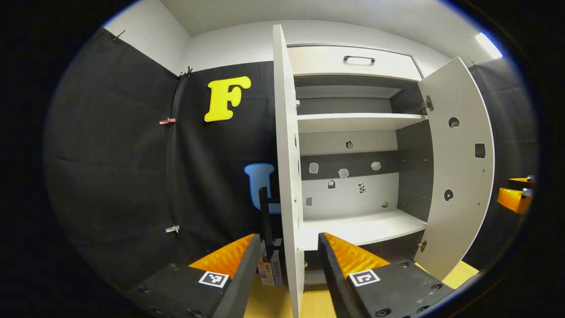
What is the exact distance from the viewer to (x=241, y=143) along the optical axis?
2.758 feet

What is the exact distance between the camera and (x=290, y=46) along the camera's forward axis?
0.460m

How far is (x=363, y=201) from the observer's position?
26.78 inches

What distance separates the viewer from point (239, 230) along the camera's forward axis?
79.7 cm

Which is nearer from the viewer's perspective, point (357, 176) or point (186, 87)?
point (357, 176)

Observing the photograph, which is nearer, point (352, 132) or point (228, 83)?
point (352, 132)

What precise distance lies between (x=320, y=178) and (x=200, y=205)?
0.659m

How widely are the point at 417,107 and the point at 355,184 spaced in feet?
1.511

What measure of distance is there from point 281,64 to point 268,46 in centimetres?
104.1

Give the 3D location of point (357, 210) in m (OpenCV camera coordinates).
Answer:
(0.351, 0.276, 0.686)

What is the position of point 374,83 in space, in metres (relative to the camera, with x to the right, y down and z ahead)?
(0.329, -0.310, 0.471)

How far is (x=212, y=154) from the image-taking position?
834 millimetres

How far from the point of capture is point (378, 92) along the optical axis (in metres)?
0.579

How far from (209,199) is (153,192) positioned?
334mm

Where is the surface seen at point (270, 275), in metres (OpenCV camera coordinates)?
(-0.057, 0.566, 0.544)

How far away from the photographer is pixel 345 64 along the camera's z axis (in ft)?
1.402

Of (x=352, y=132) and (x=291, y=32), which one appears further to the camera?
(x=291, y=32)

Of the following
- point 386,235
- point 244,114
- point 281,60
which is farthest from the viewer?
point 244,114

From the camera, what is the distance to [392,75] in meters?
0.396

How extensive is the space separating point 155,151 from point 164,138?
97 millimetres

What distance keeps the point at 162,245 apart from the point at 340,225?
98.1 cm

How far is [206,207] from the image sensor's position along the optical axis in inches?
31.43

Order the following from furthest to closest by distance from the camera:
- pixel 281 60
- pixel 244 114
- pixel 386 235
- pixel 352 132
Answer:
pixel 244 114
pixel 352 132
pixel 386 235
pixel 281 60
